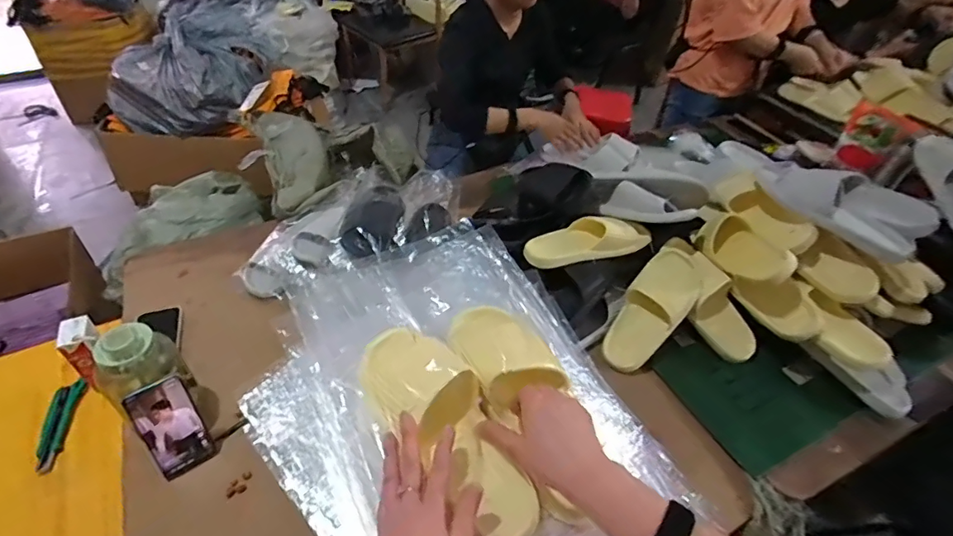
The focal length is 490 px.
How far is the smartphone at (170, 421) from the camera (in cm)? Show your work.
Edges: (148, 385), (194, 468)
True size across the line of sight ≈ 13.9 cm
Size in pixels = √((194 - 148)² + (468 - 385)²) = 95 px
Depth = focal length · true size / size in pixels = 490 · 13.9 / 95 = 71.7 cm
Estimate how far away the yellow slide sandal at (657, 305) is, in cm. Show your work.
Edges: (692, 248), (603, 357)
True size across the line of sight ≈ 27.4 cm
Size in pixels = √((692 - 603)² + (357 - 248)²) = 141 px
Depth = focal length · true size / size in pixels = 490 · 27.4 / 141 = 95.2 cm
